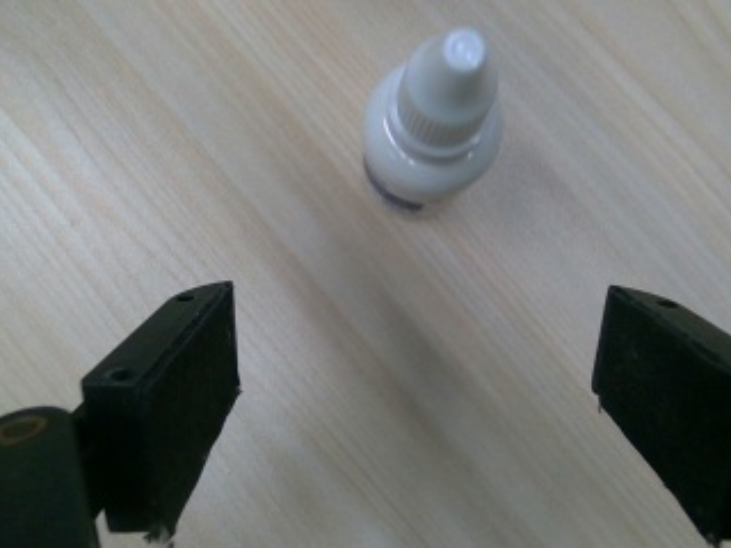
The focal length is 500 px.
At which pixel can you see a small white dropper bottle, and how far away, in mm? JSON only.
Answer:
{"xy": [435, 122], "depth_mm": 91}

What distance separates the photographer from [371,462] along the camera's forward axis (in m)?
0.156

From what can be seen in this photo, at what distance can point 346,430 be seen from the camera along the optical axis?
0.156 metres

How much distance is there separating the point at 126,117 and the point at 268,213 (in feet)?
0.174

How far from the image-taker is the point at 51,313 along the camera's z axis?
153mm

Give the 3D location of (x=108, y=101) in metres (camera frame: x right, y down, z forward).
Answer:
(-0.080, -0.054, 0.153)

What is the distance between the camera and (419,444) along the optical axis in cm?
15.6

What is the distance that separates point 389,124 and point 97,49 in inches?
4.30

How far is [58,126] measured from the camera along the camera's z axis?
0.502 feet

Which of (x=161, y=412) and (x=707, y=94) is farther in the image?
(x=707, y=94)

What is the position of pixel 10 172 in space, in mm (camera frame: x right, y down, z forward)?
(-110, -31, 153)

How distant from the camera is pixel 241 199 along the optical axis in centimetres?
15.5

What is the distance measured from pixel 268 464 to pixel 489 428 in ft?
0.232

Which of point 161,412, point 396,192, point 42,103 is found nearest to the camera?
point 161,412

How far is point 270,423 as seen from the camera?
6.11 inches

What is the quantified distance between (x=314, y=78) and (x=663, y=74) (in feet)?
0.368

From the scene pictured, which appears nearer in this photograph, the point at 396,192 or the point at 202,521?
the point at 396,192

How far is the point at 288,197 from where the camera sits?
0.155 meters
